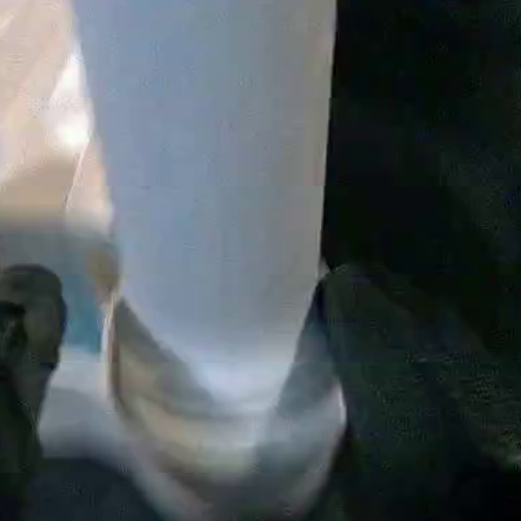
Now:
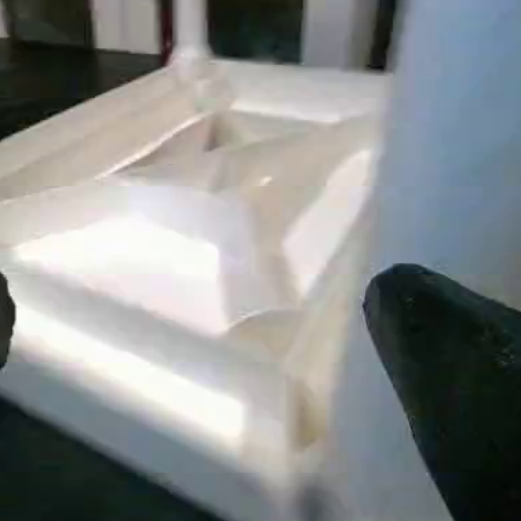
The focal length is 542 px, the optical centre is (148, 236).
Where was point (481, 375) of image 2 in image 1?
on the gripper
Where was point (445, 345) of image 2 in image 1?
on the gripper
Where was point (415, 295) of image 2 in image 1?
on the gripper
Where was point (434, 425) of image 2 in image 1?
on the gripper
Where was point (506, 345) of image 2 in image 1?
on the gripper
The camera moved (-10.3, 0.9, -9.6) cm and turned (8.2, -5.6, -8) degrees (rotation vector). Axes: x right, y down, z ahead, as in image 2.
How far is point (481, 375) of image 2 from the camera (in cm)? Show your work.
In image 1: it moves with the camera, so can't triangulate
Depth ~ 6.7 cm
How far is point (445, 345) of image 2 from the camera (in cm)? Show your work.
In image 1: it moves with the camera, so can't triangulate
Depth ~ 7.5 cm
